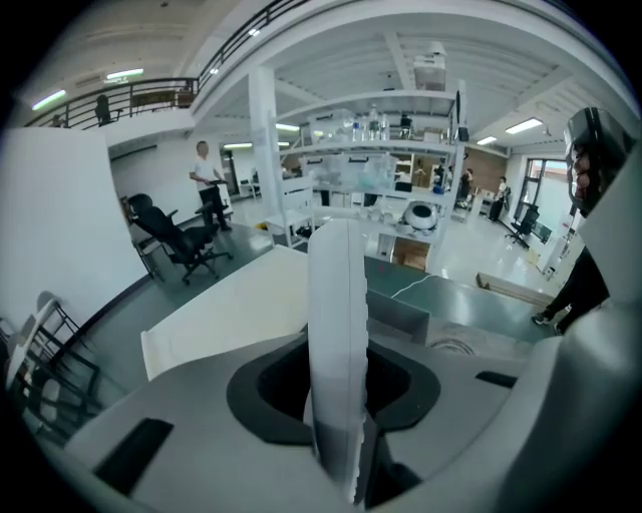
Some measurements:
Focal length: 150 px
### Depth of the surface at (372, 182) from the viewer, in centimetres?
about 127.2 centimetres

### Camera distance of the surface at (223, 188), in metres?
about 4.356 metres

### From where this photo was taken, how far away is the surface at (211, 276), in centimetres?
about 158.8 centimetres

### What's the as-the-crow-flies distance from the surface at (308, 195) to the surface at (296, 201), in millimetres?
about 172 millimetres

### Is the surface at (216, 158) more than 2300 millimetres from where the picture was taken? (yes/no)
yes

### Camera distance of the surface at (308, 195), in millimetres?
about 1571 millimetres

